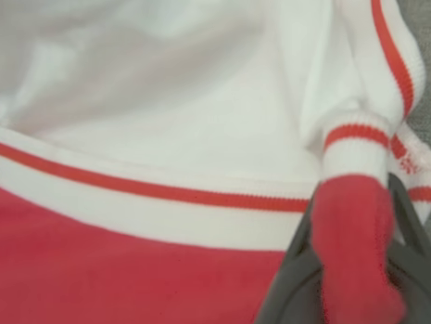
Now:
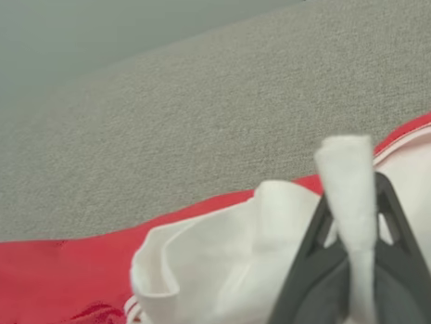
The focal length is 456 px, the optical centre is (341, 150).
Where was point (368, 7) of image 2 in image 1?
out of view
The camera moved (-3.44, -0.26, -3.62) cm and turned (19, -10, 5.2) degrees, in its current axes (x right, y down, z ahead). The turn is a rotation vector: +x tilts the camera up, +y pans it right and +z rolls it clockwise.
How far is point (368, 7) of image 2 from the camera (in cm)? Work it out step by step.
Match in image 1: out of view, so can't triangulate
Depth ≈ 29.8 cm
